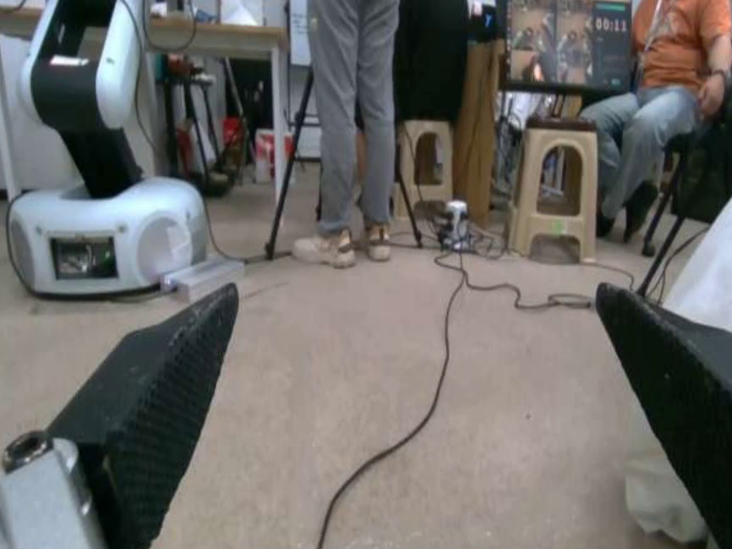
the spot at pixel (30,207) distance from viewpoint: 111.8 cm
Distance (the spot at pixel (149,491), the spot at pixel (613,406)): 99.6 cm
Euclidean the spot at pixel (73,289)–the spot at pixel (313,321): 65.5 cm
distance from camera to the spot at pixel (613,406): 86.8 cm
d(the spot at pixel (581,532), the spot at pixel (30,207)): 138.4 cm
